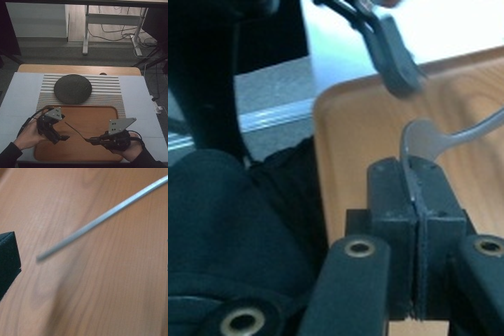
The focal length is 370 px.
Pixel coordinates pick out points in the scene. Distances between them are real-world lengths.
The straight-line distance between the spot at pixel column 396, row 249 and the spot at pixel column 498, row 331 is 0.030 m.
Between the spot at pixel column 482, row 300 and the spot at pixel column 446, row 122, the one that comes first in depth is the spot at pixel column 482, row 300.
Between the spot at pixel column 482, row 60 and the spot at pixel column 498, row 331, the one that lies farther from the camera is the spot at pixel column 482, row 60.
